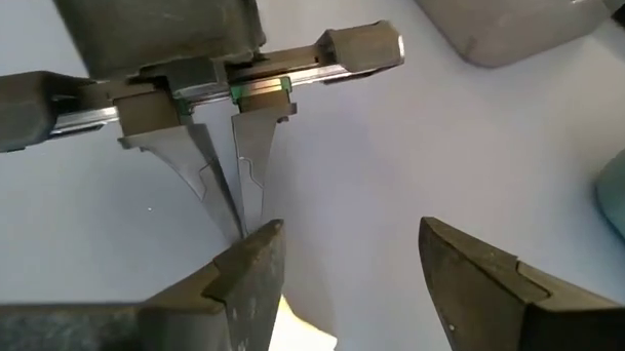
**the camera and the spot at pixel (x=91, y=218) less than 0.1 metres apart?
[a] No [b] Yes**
[a]

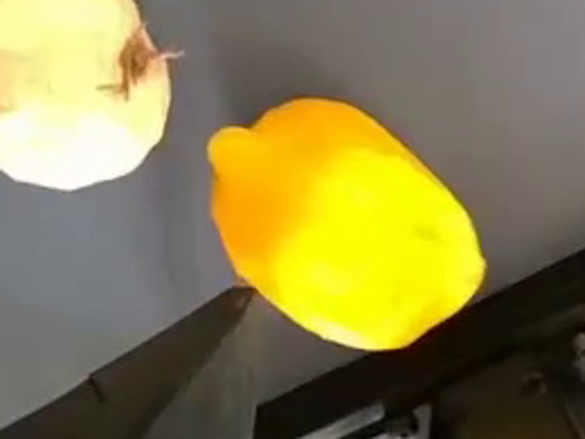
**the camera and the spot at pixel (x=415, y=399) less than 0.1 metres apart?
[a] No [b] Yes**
[a]

